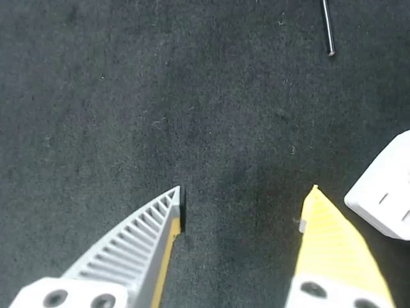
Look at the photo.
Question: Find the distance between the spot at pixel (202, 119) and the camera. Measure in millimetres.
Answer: 169 millimetres

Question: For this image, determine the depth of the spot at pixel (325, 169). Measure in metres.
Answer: 0.158 metres

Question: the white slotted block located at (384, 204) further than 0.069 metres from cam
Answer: Yes

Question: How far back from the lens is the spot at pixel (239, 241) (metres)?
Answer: 0.158 metres

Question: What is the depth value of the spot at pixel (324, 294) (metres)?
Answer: 0.077 metres

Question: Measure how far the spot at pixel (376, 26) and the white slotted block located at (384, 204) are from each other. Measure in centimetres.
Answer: 10.0 centimetres

